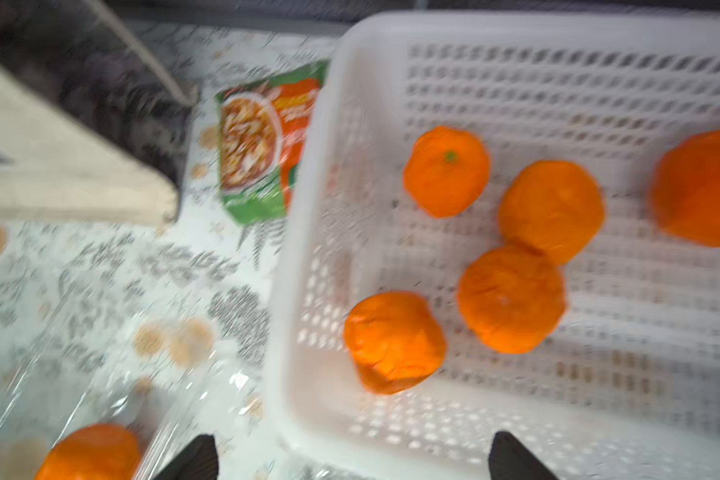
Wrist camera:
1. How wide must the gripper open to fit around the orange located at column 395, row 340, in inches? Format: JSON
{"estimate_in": 2.3}
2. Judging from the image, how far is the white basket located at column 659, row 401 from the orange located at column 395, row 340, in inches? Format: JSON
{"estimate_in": 8.1}
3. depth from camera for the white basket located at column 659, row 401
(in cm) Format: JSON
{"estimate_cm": 23.9}
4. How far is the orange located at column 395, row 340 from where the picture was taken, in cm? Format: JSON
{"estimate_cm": 20.3}
